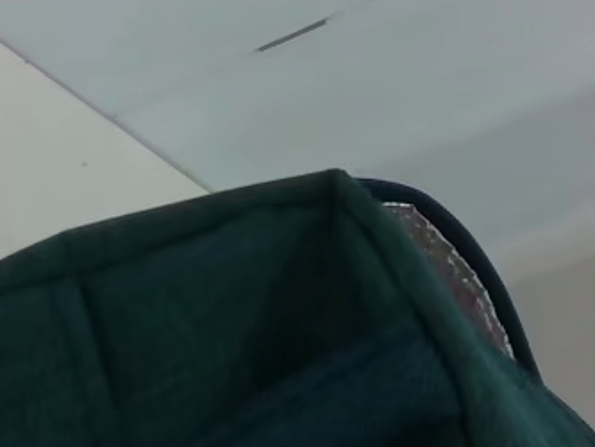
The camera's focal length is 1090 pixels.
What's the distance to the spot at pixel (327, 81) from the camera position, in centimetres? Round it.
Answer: ~68 cm.
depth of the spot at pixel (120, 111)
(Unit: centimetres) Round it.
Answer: ~64 cm.
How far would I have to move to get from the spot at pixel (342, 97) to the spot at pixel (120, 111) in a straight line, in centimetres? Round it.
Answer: ~15 cm.
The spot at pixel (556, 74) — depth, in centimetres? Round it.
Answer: ~77 cm.
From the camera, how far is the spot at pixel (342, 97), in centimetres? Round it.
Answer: ~71 cm.
